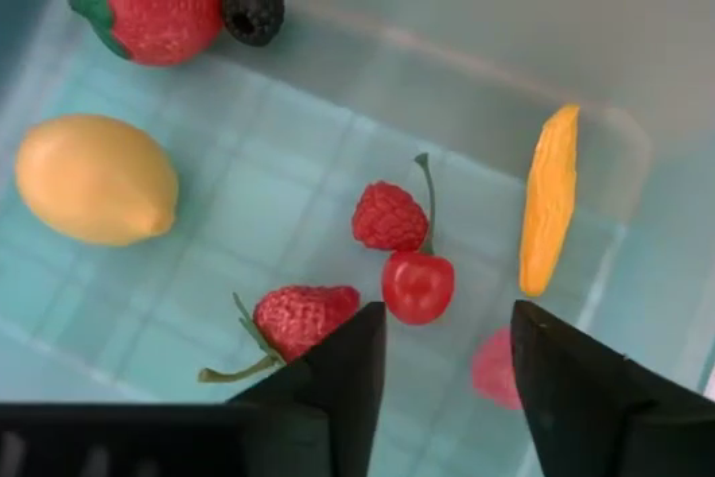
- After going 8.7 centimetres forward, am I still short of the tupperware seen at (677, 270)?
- no
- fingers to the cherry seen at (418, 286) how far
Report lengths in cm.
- roughly 2.8 centimetres
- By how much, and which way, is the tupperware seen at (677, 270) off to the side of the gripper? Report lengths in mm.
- right: 84 millimetres
